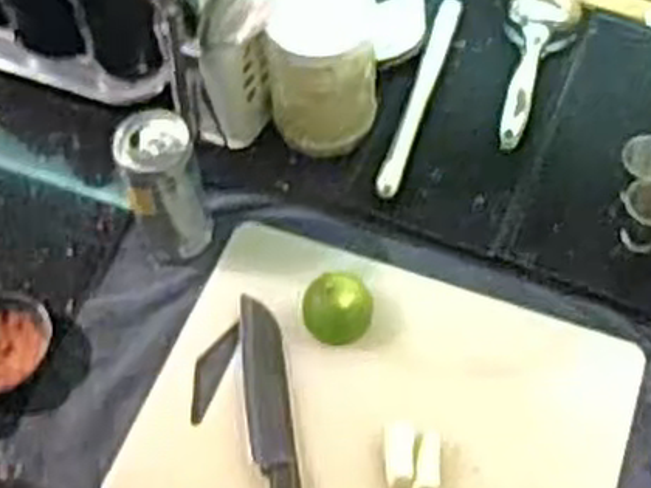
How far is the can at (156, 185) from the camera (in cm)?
84.1
